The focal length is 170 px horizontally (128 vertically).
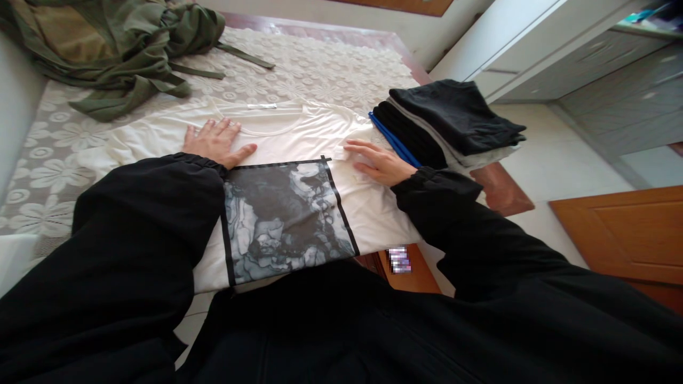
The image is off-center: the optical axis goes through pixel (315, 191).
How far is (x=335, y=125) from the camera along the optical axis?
408 mm

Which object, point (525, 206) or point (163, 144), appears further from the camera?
point (525, 206)

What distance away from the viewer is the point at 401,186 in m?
0.300

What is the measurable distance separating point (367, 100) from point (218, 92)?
38.0cm

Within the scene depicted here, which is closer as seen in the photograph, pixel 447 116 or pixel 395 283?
pixel 447 116

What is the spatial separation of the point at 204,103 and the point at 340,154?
329 mm

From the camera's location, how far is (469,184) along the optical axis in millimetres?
268

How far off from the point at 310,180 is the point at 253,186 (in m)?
0.109

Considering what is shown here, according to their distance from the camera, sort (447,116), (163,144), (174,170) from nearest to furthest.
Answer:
(174,170) < (163,144) < (447,116)

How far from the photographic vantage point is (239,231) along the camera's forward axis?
27.9 centimetres

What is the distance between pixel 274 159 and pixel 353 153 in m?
0.171

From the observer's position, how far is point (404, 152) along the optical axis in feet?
1.323

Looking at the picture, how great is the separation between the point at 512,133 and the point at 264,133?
0.503 m

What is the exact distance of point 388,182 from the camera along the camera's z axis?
303mm

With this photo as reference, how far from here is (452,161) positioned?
345 millimetres

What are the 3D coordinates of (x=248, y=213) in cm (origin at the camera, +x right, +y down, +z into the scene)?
(-11.7, 5.1, 29.3)

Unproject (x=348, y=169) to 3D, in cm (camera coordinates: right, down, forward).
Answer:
(6.9, -6.2, 35.6)

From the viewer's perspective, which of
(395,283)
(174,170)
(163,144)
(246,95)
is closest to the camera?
(174,170)

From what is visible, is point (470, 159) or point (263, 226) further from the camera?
point (470, 159)

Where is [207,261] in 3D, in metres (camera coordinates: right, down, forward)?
(-0.164, 0.141, 0.253)

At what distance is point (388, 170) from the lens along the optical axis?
11.61 inches

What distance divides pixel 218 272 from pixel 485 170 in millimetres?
678

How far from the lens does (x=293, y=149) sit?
35.9cm
